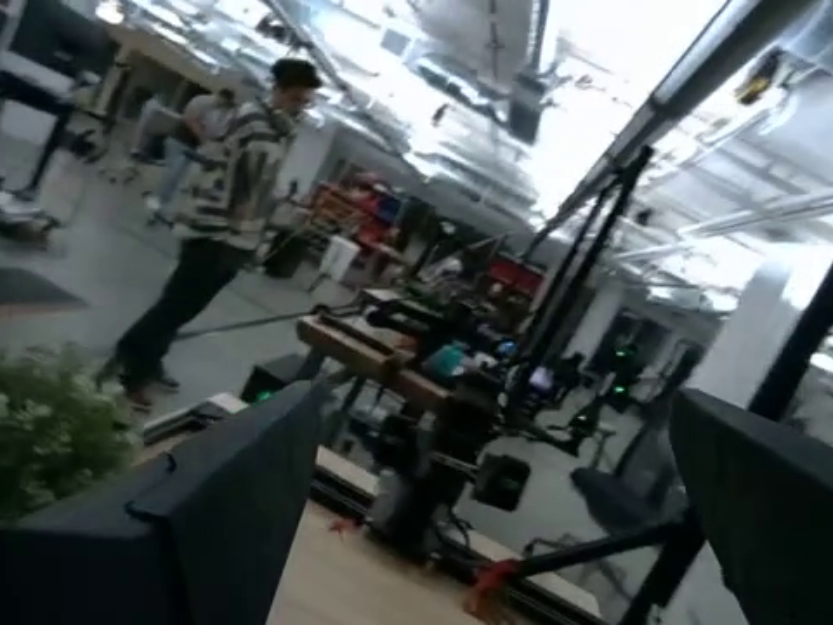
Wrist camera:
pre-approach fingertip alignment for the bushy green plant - 0.289 m left / 0.132 m down
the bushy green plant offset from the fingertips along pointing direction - 0.206 m
